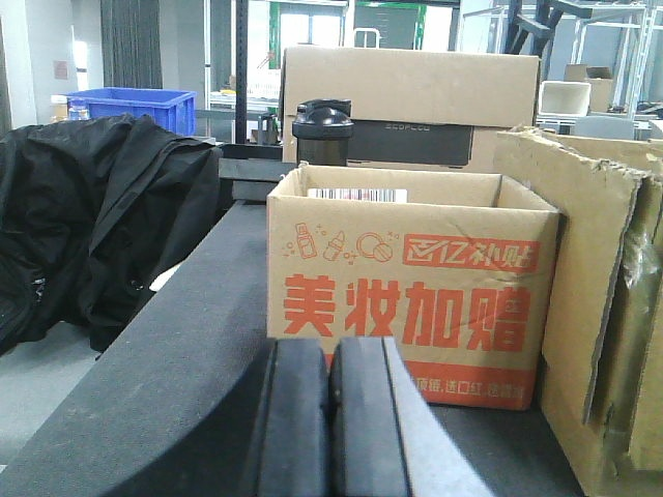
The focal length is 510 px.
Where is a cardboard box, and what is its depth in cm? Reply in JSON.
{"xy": [445, 271], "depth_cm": 35.9}
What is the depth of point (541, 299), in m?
0.362
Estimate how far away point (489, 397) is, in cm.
38.9
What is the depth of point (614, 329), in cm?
27.7
